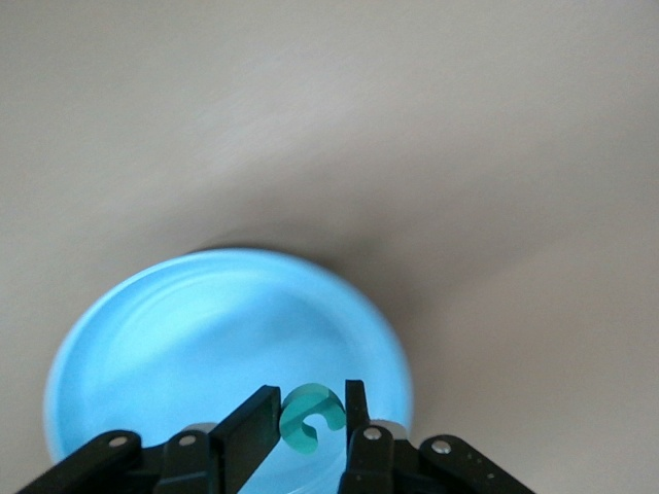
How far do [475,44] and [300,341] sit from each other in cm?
19.8

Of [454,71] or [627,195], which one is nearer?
[454,71]

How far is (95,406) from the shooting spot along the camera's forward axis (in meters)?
0.23

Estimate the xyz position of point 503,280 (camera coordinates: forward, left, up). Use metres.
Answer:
(0.253, -0.108, -0.018)

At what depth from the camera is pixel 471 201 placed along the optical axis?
24.0 centimetres

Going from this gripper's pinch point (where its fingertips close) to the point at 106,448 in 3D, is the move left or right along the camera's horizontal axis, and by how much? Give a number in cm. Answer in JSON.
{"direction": "left", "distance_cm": 5.1}

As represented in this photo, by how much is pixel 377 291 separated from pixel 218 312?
3.73 inches

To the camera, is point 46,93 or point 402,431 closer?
point 402,431

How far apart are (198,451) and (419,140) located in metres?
0.19

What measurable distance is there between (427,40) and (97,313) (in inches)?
9.10

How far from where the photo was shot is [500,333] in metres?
0.26

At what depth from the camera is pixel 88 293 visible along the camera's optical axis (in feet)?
0.74

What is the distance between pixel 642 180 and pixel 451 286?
0.457 ft

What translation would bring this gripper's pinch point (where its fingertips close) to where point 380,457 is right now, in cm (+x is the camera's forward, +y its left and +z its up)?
(-6.0, -2.3, 0.8)

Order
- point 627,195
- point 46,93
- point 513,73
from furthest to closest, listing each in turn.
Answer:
point 627,195, point 513,73, point 46,93

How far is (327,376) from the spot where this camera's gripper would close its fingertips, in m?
0.08

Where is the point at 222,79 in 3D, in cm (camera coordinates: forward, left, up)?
(21.1, 5.8, 9.1)

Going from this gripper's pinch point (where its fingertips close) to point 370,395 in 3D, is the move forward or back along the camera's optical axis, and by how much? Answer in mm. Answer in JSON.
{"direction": "forward", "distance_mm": 81}

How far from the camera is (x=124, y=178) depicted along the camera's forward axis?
0.705 feet

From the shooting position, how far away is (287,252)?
0.23 m

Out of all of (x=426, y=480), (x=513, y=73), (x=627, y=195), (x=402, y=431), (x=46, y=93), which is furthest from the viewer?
(x=627, y=195)

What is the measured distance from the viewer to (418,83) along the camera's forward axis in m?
0.22

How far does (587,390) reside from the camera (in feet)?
0.91

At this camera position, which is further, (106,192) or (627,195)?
(627,195)

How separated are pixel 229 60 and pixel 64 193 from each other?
114mm

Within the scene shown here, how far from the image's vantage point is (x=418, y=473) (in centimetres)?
10.6

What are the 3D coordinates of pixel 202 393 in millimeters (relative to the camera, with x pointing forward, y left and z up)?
(239, 79, -86)
